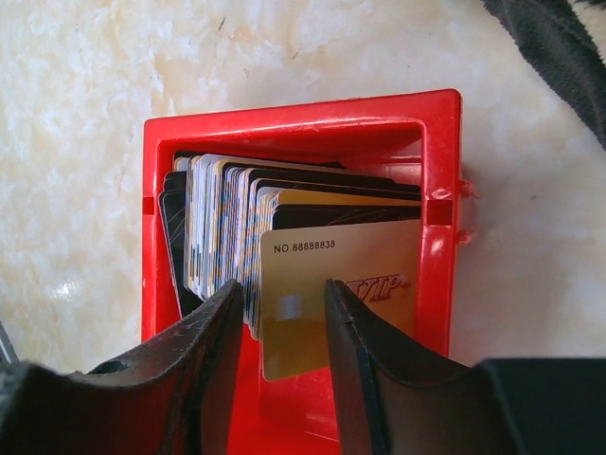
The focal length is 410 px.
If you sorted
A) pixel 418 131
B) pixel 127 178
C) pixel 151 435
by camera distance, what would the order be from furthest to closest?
pixel 127 178 > pixel 418 131 > pixel 151 435

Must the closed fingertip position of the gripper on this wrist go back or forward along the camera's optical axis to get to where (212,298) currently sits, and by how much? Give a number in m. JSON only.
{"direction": "back", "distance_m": 0.027}

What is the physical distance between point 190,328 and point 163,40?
22.7 centimetres

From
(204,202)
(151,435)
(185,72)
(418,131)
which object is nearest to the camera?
(151,435)

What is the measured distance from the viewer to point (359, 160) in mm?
183

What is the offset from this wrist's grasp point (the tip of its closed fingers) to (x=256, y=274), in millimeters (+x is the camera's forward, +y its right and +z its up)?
(-14, -9, 6)

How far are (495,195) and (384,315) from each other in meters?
0.075

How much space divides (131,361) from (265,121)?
9.8 cm

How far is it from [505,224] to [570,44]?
0.255 ft

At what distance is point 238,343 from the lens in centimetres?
12.9

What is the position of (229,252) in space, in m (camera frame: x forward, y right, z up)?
(0.150, -0.027, -0.009)

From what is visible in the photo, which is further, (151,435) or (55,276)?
(55,276)

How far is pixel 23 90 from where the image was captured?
0.329 metres

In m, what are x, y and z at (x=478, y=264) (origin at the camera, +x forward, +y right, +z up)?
(0.181, 0.078, -0.017)

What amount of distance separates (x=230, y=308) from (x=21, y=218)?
0.304 m

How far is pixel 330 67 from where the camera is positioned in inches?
8.30

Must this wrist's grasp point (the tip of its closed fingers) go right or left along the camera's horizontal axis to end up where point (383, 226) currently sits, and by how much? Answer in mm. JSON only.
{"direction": "right", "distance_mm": 35}

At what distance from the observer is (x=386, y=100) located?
129 mm

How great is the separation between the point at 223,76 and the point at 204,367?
19.9cm

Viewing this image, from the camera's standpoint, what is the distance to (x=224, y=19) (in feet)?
0.785

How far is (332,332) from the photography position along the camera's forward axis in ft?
0.395

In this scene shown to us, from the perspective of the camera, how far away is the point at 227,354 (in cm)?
10.7

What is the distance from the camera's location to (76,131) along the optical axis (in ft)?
0.985

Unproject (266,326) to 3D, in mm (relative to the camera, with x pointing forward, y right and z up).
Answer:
(134, -12, -32)

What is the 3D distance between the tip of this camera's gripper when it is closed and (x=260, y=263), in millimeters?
22

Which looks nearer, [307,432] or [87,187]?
[307,432]

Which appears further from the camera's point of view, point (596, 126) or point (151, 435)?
point (596, 126)
